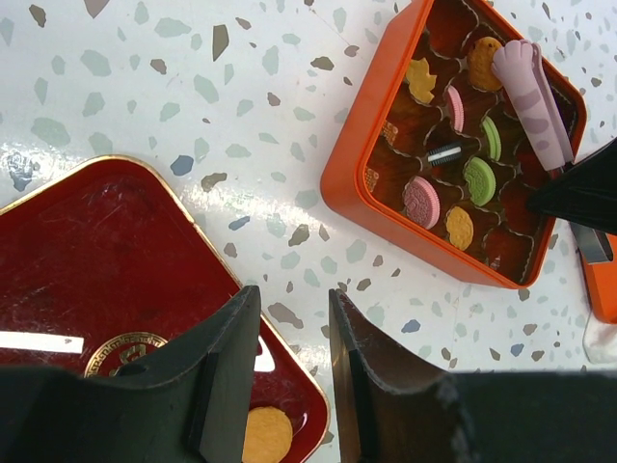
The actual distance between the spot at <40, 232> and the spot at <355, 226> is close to 21 centimeters.
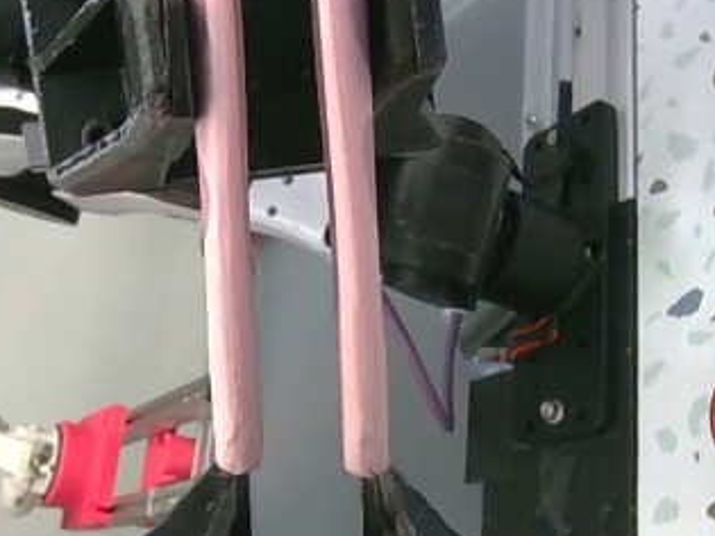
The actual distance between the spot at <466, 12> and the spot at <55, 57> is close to 60 centimeters.
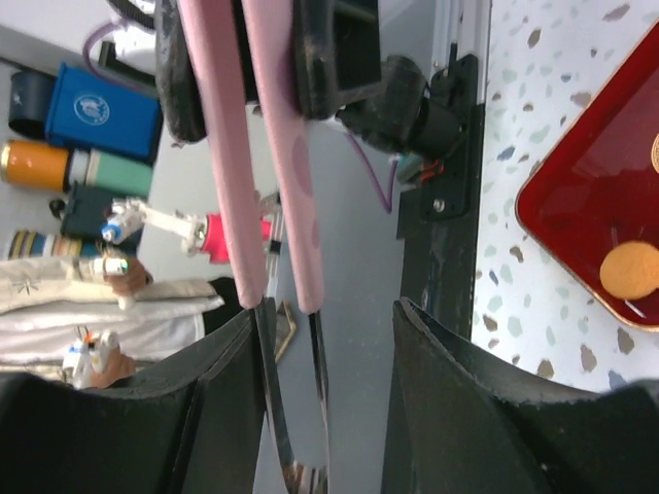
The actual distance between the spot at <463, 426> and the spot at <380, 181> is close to 56 centimeters.
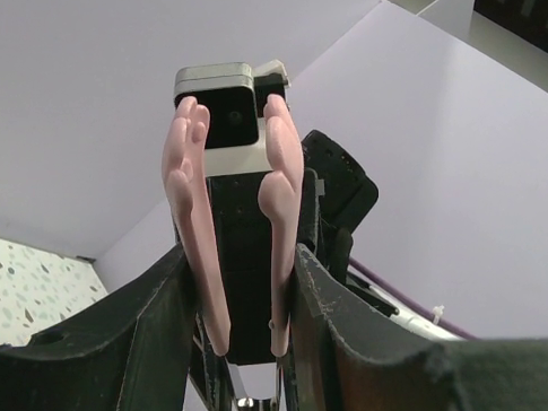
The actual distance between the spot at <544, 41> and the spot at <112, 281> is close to 314 centimeters.
